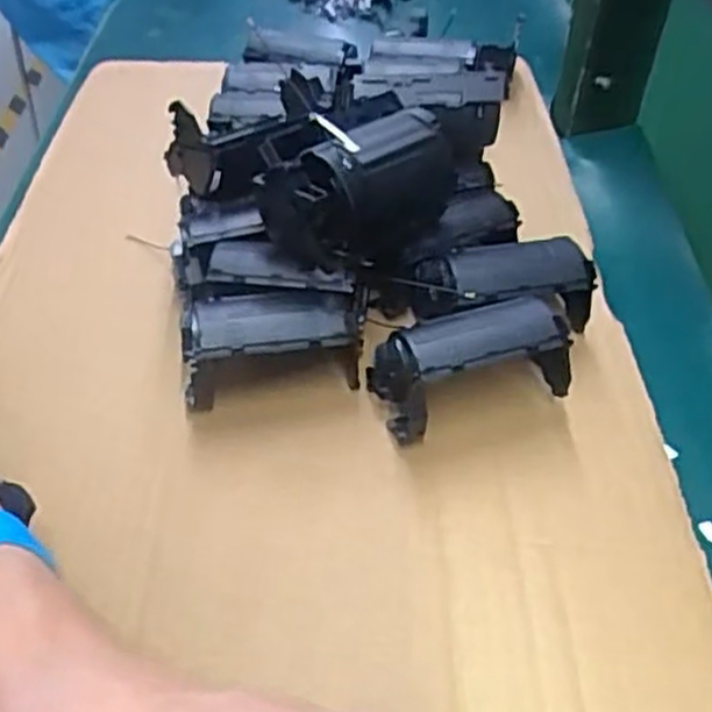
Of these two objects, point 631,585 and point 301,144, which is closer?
point 631,585

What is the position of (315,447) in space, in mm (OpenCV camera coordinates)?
(-16, 36, 336)

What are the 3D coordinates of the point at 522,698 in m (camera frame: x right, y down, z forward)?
(0.051, 0.104, 0.259)

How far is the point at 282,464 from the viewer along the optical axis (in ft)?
1.08

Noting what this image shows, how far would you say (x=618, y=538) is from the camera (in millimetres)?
302

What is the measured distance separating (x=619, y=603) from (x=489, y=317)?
0.11 m

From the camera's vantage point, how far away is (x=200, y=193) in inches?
15.34

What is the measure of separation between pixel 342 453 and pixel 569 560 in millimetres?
93

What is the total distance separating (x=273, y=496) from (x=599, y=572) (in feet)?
0.39

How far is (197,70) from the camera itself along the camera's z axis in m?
0.58

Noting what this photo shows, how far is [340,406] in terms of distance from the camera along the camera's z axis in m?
0.35

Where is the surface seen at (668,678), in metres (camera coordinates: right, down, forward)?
(0.096, 0.099, 0.264)

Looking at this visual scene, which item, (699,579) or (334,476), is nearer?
(699,579)

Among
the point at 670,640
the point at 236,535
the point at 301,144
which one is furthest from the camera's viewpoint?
the point at 301,144

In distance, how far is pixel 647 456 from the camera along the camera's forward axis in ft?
1.09

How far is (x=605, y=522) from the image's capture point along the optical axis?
0.31 metres

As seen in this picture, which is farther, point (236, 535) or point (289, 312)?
point (289, 312)

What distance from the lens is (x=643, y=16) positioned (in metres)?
0.45

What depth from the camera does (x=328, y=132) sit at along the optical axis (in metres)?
0.34

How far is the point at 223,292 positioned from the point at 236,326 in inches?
0.78

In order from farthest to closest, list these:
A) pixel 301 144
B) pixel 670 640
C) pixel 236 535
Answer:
pixel 301 144, pixel 236 535, pixel 670 640

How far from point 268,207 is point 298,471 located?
0.11 metres

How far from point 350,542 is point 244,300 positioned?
0.345 feet
